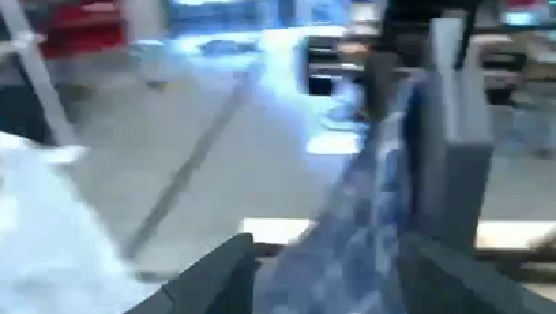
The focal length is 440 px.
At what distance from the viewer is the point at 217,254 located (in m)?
0.090

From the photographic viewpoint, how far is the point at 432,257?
0.087m

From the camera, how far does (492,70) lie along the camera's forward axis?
0.344 m

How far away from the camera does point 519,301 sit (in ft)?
0.222

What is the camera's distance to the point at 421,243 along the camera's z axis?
0.312 ft

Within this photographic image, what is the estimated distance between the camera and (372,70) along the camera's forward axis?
36.0 centimetres

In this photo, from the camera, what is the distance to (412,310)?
9.5cm
